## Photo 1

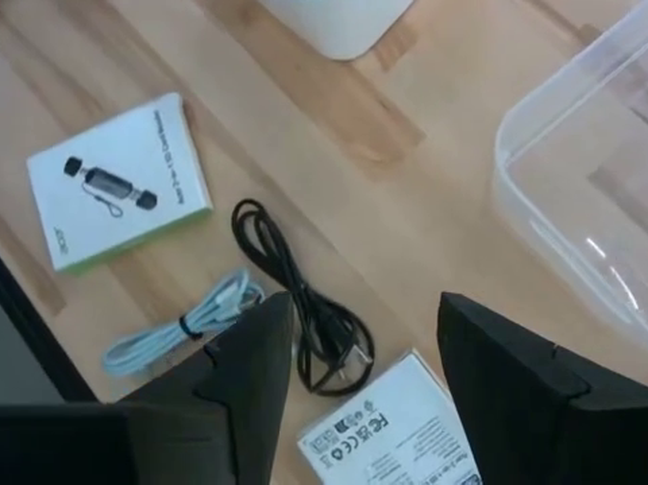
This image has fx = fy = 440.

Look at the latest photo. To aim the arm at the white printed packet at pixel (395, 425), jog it 0.02 m right and 0.12 m down.
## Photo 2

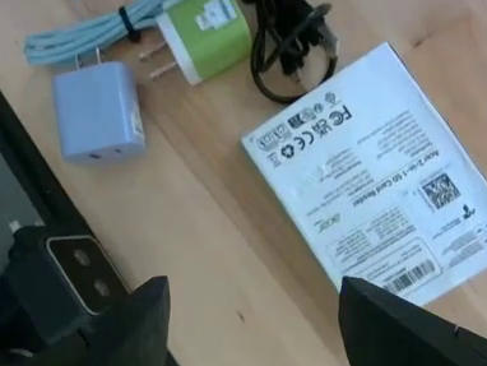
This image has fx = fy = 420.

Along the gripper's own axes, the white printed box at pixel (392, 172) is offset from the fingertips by 0.07 m right, 0.01 m up and 0.10 m forward.
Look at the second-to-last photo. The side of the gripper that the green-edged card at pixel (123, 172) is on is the left.
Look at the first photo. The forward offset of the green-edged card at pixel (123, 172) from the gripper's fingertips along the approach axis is 0.19 m.
